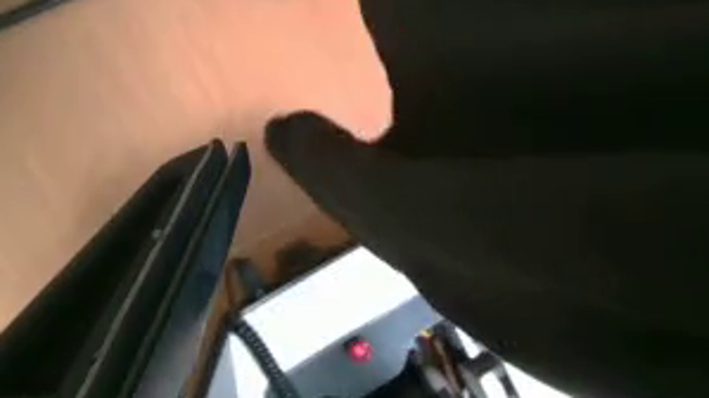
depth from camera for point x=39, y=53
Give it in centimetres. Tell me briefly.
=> The range from the camera to point x=39, y=53 is 117.0 cm.
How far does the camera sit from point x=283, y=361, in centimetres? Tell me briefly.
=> From where the picture was taken, point x=283, y=361 is about 101.9 cm away.
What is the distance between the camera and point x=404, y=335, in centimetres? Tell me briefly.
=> Looking through the camera, point x=404, y=335 is about 106.9 cm away.
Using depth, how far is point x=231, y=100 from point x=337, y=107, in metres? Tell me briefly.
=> The actual distance between point x=231, y=100 and point x=337, y=107 is close to 0.166 m.
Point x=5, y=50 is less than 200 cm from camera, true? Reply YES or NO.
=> YES
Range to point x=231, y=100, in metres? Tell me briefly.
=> Along the camera's viewing axis, point x=231, y=100 is 1.235 m out.
